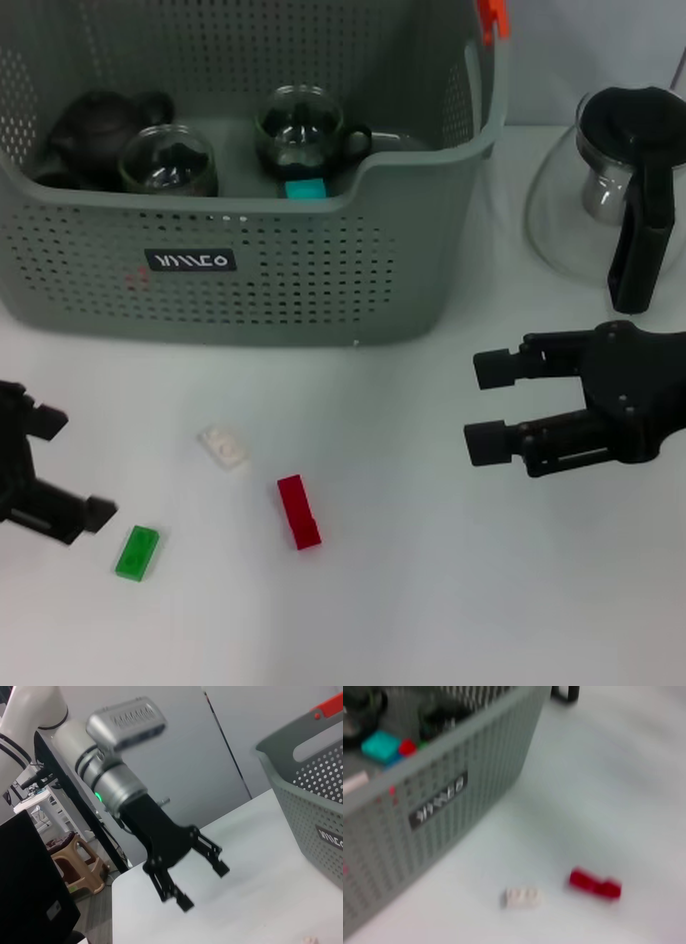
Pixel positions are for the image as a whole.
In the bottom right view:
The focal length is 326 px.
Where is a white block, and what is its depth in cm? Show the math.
Pixel: (522, 896)
Endpoints: (523, 887), (523, 907)
Size in the image = 907 - 887 = 20 px
Actual size: about 1.8 cm
Distance = focal length * actual size / size in the image = 326 * 1.8 / 20 = 29.3 cm
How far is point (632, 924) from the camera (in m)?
0.306
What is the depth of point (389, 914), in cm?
27.6
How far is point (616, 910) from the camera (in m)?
0.311
